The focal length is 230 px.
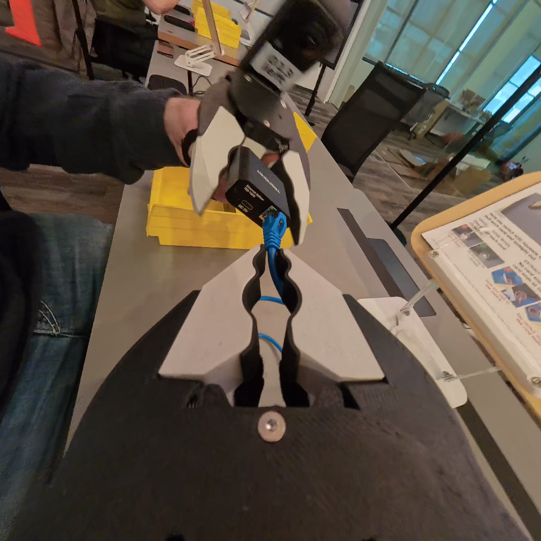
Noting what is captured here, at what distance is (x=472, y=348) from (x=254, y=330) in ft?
2.18

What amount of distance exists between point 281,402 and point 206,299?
29.7 centimetres

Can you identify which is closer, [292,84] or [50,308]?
[292,84]

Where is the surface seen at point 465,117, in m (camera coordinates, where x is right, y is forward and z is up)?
(4.277, 4.990, 3.360)

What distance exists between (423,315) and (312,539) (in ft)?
2.02

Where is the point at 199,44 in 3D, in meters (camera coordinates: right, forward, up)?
(-0.426, 1.364, 1.355)

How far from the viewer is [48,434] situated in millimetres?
253

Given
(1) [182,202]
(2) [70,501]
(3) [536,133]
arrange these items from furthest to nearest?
1. (3) [536,133]
2. (1) [182,202]
3. (2) [70,501]

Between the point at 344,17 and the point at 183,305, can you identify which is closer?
the point at 183,305

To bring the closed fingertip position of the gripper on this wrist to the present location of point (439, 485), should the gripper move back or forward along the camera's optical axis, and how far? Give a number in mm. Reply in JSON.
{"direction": "back", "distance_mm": 111}

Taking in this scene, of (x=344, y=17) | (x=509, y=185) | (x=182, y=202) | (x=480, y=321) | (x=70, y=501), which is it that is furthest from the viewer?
(x=182, y=202)

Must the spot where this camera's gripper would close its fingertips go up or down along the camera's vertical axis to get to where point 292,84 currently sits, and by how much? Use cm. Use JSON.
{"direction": "up", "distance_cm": 15.7}

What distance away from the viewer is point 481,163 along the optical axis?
126.14 inches

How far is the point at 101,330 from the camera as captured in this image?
0.31 metres

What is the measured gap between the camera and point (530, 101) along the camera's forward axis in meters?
4.29

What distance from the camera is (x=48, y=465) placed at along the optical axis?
24.3 cm

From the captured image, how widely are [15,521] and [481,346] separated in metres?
2.10

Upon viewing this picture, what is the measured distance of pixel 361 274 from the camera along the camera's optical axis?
1.830 feet

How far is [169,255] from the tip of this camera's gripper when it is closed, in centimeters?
32.2

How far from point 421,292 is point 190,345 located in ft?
1.53

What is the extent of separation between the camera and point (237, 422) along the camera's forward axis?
0.05 metres

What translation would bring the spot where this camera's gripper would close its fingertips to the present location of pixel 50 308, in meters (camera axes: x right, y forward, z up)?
(-0.295, 0.151, -0.066)

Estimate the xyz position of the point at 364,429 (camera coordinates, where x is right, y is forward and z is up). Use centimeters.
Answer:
(2.0, 4.9, -3.5)

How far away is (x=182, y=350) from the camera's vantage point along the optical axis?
0.230ft

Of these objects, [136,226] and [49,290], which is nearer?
[49,290]

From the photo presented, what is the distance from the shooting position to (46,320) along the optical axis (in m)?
0.29

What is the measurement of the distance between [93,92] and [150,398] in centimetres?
36.6
